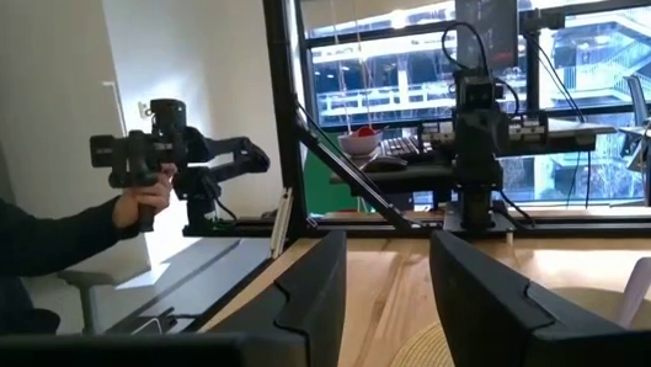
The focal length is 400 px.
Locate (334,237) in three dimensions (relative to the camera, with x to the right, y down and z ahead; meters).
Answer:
(0.002, 0.014, 0.102)

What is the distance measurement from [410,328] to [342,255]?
0.42 meters

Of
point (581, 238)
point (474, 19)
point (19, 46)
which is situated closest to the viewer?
point (581, 238)

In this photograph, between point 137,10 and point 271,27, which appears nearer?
point 271,27

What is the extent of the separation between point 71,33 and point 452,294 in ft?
9.22

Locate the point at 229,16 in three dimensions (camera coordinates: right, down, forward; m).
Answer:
(-0.746, -1.309, 3.170)

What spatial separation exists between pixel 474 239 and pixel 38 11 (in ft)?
8.71

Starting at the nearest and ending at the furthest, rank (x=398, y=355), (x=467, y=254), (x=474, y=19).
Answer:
1. (x=467, y=254)
2. (x=398, y=355)
3. (x=474, y=19)

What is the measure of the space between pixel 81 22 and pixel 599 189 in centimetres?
372.0

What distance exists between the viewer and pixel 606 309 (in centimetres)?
34.8

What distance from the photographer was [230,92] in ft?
10.58

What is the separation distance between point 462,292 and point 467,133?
50.8cm

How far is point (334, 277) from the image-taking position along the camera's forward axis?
81 mm

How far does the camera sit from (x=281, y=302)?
68 millimetres

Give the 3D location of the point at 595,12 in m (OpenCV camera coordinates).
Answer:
(2.151, -1.362, 2.985)

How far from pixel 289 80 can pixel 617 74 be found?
3376 millimetres

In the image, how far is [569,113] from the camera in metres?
3.17

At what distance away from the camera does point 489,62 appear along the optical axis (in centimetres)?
115.7

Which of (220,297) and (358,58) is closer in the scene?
(220,297)

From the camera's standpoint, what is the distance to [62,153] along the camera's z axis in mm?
2455

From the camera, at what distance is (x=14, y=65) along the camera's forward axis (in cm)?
236.5

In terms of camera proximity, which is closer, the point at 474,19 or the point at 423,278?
the point at 423,278

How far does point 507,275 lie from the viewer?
0.247 ft
